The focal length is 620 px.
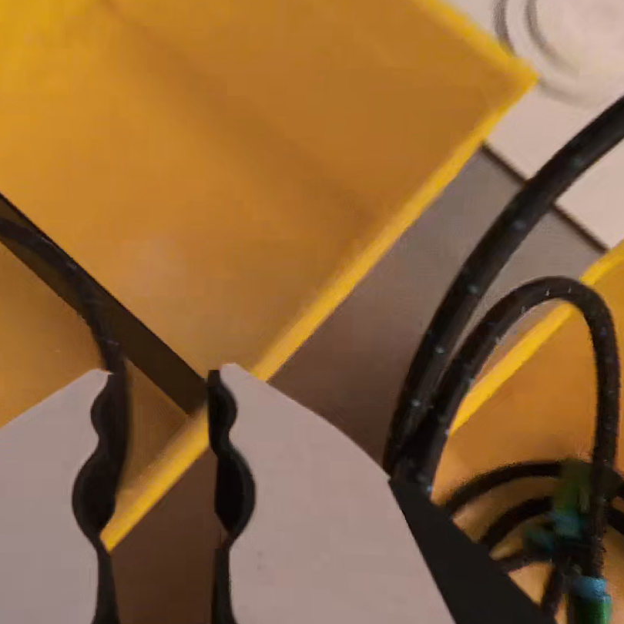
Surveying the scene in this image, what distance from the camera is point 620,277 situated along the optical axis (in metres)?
0.23

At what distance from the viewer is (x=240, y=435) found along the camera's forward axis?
0.10 metres

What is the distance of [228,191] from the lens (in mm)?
312

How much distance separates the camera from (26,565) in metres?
0.07

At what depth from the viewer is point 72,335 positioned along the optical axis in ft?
0.89

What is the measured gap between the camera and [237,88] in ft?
1.04

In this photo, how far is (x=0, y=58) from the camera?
0.29 meters
